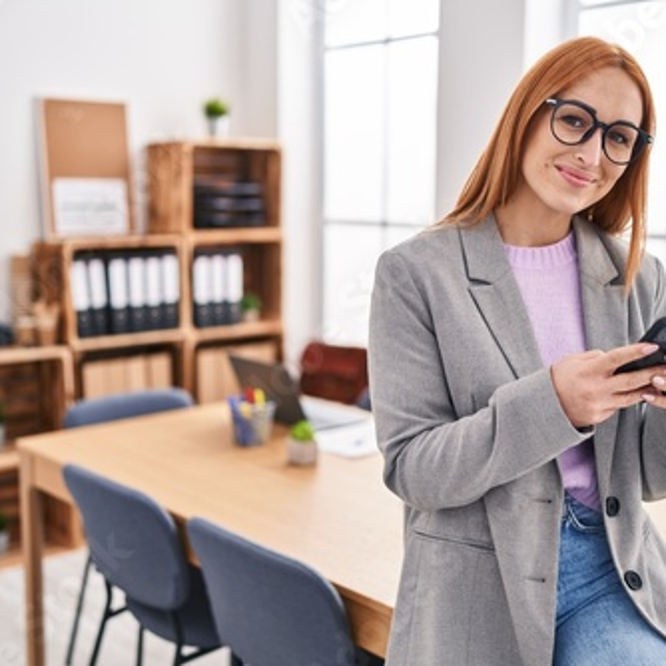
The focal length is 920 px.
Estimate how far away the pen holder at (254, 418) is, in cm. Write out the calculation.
Opposite edges: (242, 396), (242, 446)
Physical size ≈ 14.9 cm
Apparent size = 446 − 396 = 50 px
Distance from the camera = focal length × physical size ÷ apparent size = 920 × 14.9 ÷ 50 = 274.2 cm
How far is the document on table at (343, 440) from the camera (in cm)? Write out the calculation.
Opposite edges: (319, 449), (376, 435)
Physical size ≈ 17.4 cm
Apparent size = √((376 − 319)² + (449 − 435)²) = 59 px
Distance from the camera = focal length × physical size ÷ apparent size = 920 × 17.4 ÷ 59 = 271.3 cm
